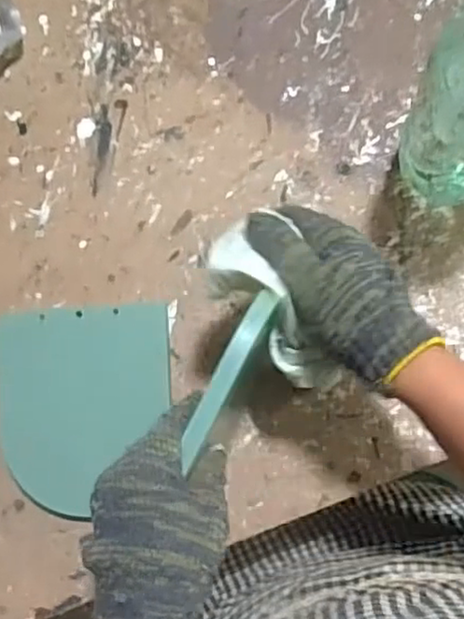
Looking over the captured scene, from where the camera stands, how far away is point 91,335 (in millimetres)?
539

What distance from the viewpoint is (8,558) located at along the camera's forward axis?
52.7 centimetres

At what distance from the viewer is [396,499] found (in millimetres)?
562

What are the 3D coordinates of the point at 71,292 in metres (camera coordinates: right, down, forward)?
(-0.137, -0.012, 0.557)

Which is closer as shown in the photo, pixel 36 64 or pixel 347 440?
pixel 347 440

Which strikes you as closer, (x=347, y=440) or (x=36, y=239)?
(x=347, y=440)

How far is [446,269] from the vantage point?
52.8 cm

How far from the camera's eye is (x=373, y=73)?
1.851 ft

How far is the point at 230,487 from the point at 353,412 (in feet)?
0.384

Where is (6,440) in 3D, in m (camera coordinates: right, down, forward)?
(-0.193, 0.112, 0.533)

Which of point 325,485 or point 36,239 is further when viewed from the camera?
point 36,239

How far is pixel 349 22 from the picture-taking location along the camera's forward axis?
0.573 m

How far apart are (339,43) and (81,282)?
28.6cm

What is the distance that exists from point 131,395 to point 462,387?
0.268m

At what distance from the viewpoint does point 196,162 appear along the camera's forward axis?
1.855 feet

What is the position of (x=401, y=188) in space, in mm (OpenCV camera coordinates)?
(135, -93, 544)

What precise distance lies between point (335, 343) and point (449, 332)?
0.535 feet

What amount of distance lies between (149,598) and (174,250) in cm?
30.5

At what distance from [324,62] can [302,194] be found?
0.109m

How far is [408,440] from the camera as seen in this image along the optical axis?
0.502m

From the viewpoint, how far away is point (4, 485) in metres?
0.536
